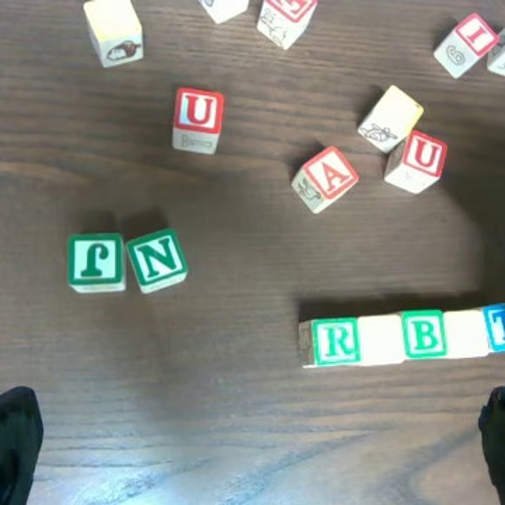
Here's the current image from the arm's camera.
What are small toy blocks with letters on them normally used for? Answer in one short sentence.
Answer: They are used by children for playing, stacking and learning the alphabet.
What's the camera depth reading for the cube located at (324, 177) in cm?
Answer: 29.9 centimeters.
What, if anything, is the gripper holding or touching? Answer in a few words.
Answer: Nothing, it's empty
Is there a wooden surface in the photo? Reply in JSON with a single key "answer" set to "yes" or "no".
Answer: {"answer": "yes"}
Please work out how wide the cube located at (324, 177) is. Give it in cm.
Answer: 4.0 centimeters.
